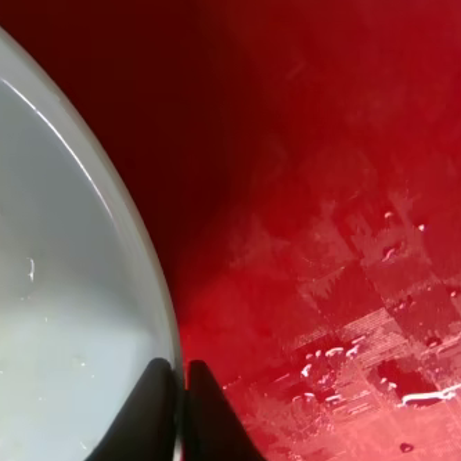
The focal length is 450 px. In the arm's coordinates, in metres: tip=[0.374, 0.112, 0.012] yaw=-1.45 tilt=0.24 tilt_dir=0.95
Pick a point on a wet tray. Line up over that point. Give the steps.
Wet tray: at (402, 177)
Going straight down, the gripper lands at: (187, 342)
Gap right in the picture ≈ 0.044 m
Gap up in the picture ≈ 0.043 m
Picture right, in the arm's axes = (cos(yaw), sin(yaw)) = (cos(-1.45), sin(-1.45)) = (0.121, -0.993)
Picture up, in the arm's axes = (-sin(yaw), cos(yaw)) = (0.993, 0.121)
Move = gap right × picture right + gap up × picture up = 0.044 × (0.121, -0.993) + 0.043 × (0.993, 0.121) = (0.048, -0.038) m
New position = tip + move = (0.374, 0.112) + (0.048, -0.038) = (0.422, 0.074) m
Length of the move = √(0.048² + (-0.038)²) = 0.061 m
Lined up before moving (within 0.02 m)? 0.061 ≥ 0.02, so no
